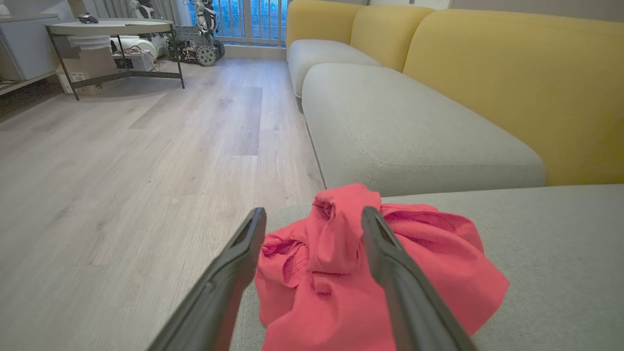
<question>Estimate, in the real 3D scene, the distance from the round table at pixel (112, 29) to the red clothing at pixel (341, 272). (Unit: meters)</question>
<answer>2.059</answer>
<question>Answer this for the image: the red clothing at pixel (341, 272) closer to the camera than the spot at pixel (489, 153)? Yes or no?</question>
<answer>Yes</answer>
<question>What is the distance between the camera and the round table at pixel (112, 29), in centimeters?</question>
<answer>147.4</answer>
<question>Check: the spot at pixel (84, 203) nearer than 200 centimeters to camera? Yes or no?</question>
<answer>Yes</answer>
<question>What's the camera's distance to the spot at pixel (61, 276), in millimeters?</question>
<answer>636</answer>
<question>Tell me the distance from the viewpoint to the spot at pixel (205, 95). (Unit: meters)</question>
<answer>1.882</answer>
